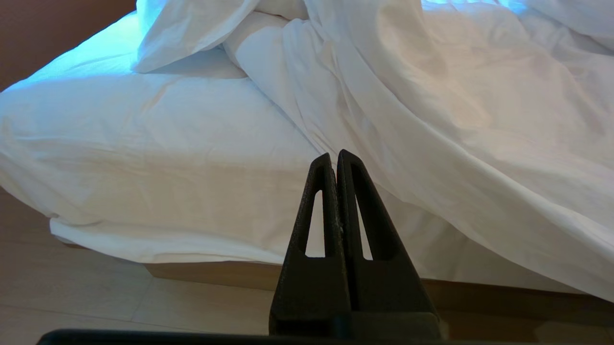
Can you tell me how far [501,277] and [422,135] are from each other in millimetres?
396

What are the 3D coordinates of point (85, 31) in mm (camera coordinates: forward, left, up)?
(1627, 1160, 762)

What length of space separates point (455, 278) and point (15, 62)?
1.81 meters

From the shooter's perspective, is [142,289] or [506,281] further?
[142,289]

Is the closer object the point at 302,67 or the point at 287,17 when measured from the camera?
the point at 302,67

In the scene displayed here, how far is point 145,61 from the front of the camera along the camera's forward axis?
0.60 meters

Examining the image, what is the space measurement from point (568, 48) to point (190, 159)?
658 mm

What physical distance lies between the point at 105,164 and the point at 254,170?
26.8cm

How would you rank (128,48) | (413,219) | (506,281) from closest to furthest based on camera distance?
(413,219) < (506,281) < (128,48)

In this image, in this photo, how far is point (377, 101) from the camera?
29.7cm

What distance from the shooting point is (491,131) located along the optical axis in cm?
26.8

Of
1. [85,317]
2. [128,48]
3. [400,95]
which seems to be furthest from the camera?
[85,317]

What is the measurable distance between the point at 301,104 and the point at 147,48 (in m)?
0.36

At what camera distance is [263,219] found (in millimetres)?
546

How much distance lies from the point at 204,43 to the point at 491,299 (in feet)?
2.74

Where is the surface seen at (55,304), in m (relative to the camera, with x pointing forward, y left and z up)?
(0.888, 0.717, -0.362)

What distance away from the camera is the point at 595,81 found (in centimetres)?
44.6

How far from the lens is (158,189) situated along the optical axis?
54.4cm

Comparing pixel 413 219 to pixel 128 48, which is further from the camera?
pixel 128 48

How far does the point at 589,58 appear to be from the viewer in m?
0.49

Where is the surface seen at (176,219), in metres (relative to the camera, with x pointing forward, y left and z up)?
(0.591, 0.246, -0.079)

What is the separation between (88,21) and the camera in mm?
1652

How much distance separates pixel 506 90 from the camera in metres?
0.44
